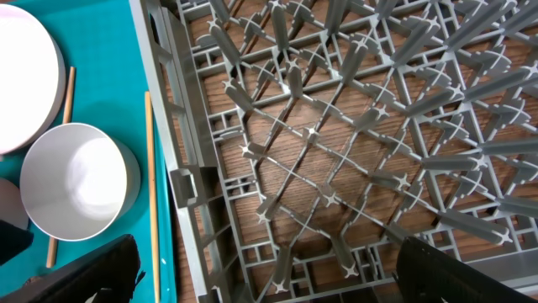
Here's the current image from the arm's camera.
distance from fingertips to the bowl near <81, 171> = 30.8 centimeters
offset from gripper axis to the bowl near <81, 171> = left by 21.7 centimeters, down by 8.2 centimeters
